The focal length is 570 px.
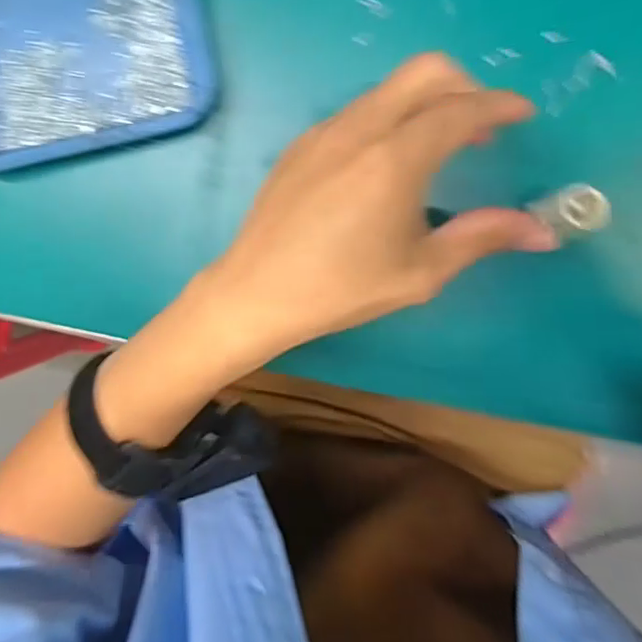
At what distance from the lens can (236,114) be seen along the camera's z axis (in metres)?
0.29

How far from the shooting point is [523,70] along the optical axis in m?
0.29

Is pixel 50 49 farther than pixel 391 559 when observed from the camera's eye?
No

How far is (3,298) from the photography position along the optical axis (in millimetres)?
554

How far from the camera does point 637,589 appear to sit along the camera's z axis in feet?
2.59

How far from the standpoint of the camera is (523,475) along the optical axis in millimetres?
528

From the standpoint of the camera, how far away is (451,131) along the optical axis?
0.672ft

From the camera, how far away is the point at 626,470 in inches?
19.94

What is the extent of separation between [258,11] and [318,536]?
303 millimetres

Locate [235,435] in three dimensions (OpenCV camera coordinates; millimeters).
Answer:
(-45, 55, 292)

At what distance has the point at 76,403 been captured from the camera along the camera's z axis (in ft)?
0.85

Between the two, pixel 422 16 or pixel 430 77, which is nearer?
pixel 430 77

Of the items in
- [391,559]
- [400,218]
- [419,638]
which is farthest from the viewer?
[391,559]

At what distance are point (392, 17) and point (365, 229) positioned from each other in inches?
5.98

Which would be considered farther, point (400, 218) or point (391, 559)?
point (391, 559)

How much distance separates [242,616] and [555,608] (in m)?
0.17

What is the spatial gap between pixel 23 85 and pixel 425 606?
0.35 metres

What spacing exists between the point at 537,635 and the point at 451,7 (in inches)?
12.00

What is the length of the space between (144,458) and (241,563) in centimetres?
6.5

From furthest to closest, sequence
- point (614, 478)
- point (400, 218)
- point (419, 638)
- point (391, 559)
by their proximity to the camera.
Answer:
1. point (614, 478)
2. point (391, 559)
3. point (419, 638)
4. point (400, 218)

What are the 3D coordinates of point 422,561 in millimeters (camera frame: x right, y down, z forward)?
(52, 132, 361)

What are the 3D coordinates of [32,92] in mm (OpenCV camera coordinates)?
(-161, -127, 279)

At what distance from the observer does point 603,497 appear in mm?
521
